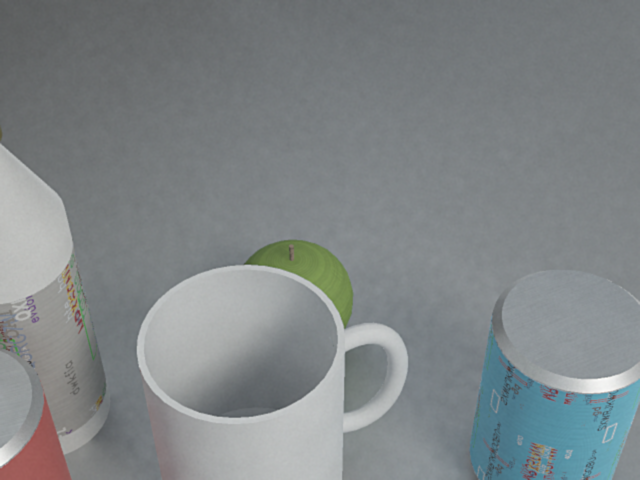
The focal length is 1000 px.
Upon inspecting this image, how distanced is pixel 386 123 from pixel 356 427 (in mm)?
293

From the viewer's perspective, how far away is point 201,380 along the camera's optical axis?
1.695 feet

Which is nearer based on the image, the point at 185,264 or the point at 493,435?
the point at 493,435

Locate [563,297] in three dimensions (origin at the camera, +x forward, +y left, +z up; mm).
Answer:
(462, -113, -27)

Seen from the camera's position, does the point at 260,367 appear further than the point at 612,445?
Yes

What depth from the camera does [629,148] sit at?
2.352ft

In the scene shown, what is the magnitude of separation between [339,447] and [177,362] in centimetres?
8.9

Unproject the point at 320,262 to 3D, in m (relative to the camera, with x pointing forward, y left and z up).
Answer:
(0.549, 0.000, -0.012)

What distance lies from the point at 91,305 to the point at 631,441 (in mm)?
322

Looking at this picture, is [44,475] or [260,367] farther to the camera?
[260,367]

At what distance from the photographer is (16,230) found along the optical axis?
433 mm

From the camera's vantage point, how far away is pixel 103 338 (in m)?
0.589

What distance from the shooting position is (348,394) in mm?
559

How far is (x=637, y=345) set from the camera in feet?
1.447

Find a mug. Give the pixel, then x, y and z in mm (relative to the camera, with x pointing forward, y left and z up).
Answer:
[252, 370], at (526, 36, -69)

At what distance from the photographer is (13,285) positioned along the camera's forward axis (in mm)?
442

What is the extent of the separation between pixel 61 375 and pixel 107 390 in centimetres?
5.9

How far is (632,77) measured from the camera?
781 mm
